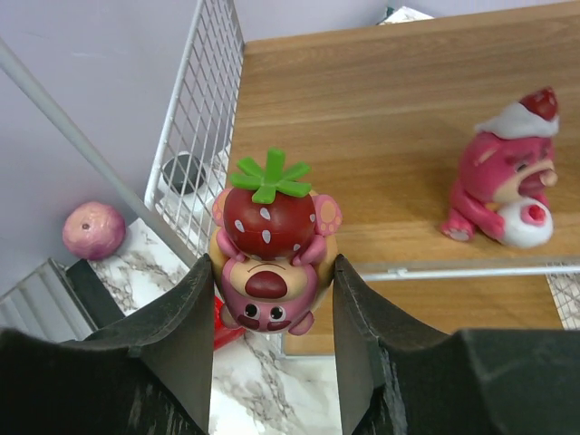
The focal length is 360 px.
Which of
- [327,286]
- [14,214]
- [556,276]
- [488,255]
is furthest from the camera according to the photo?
[14,214]

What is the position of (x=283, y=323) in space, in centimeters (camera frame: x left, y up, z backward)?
(0.3, -3.8, -13.1)

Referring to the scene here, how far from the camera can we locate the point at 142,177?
0.513 meters

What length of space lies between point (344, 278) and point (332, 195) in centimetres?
8.4

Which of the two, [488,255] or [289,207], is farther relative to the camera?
[488,255]

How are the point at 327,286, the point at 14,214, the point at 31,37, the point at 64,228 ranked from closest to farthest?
the point at 327,286, the point at 31,37, the point at 14,214, the point at 64,228

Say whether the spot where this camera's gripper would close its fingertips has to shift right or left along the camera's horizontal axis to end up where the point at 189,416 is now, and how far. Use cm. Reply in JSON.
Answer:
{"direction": "left", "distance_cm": 2.0}

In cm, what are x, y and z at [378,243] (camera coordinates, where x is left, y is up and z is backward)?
(-4.3, -1.2, -17.6)

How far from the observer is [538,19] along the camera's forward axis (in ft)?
0.784

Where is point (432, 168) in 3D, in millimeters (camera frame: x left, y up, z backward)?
(-76, 28, -193)

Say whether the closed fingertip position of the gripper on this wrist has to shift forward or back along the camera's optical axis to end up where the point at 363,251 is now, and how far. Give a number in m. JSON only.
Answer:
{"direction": "forward", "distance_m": 0.027}

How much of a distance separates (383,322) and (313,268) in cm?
5.1

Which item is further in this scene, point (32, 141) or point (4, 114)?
point (32, 141)

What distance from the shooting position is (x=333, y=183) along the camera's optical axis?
0.198 m

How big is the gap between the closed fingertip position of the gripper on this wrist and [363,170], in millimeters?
82

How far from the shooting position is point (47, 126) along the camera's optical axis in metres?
0.386

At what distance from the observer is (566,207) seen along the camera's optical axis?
0.559 ft

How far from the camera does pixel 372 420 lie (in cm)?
7.3

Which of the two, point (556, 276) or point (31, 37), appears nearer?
point (31, 37)

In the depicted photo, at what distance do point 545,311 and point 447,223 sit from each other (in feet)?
0.962

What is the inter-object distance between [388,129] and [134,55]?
1.112ft

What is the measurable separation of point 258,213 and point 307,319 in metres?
0.054

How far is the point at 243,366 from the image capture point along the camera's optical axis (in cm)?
39.7

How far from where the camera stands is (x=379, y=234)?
0.587 feet

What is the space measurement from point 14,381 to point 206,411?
81mm

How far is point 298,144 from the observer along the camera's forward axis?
0.706 feet

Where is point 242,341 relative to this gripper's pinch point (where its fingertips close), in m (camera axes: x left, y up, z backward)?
(0.052, -0.121, -0.262)
